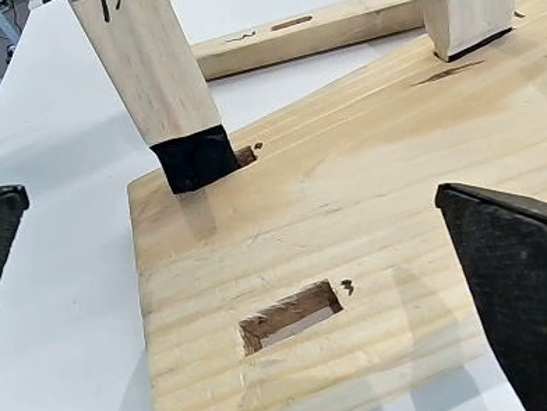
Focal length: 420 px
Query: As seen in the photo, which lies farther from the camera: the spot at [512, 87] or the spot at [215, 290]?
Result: spot at [512, 87]
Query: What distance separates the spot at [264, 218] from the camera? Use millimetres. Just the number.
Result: 176
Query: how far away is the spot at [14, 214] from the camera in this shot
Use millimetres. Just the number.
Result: 87
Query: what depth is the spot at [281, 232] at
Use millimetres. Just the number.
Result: 168
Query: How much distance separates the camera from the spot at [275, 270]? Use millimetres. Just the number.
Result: 157
